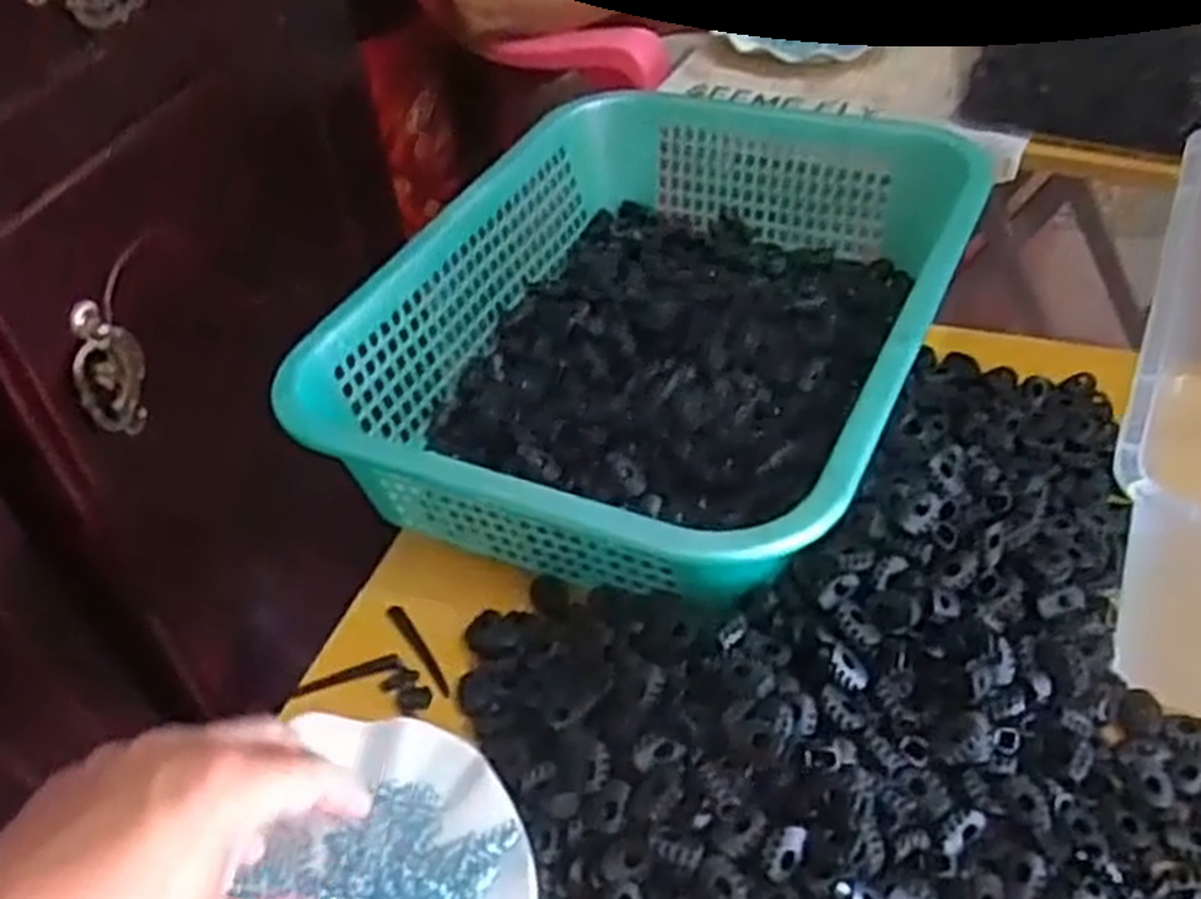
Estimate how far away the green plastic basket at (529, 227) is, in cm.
63.6
